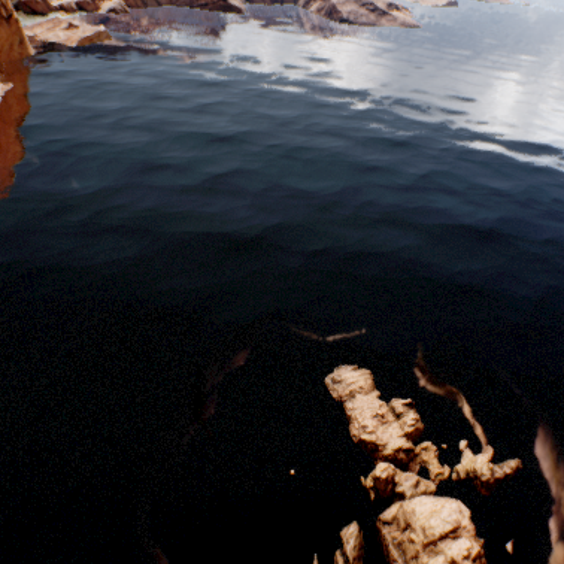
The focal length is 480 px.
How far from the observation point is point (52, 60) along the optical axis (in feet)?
222

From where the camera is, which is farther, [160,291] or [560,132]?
[560,132]

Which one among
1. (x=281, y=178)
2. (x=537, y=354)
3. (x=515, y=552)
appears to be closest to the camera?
(x=515, y=552)

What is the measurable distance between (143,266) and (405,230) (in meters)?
19.7

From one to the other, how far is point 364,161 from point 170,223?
72.3 ft

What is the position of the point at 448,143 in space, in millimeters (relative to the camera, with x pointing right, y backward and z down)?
(20065, -54711, -16691)

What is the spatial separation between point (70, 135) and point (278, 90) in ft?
97.5

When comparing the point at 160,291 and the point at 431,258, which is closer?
the point at 160,291

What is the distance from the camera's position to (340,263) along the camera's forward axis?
33273 mm

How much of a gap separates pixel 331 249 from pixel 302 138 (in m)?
22.4

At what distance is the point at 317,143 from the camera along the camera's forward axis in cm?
5115

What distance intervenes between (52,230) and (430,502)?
29.1m

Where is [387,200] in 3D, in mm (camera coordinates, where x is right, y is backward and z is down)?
(9446, -41499, -7307)

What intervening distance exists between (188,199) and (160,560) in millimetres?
27012

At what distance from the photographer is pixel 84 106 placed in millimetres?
54262

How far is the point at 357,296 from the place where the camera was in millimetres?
30464

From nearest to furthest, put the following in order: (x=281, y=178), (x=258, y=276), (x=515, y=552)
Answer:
1. (x=515, y=552)
2. (x=258, y=276)
3. (x=281, y=178)

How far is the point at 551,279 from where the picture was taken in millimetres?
33123

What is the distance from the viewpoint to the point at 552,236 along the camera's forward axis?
126ft

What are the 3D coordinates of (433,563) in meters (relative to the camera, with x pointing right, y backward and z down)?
(5.01, -15.62, 9.21)

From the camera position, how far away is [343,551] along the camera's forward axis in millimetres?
17906

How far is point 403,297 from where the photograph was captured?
30.6 meters

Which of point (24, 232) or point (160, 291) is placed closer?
point (160, 291)
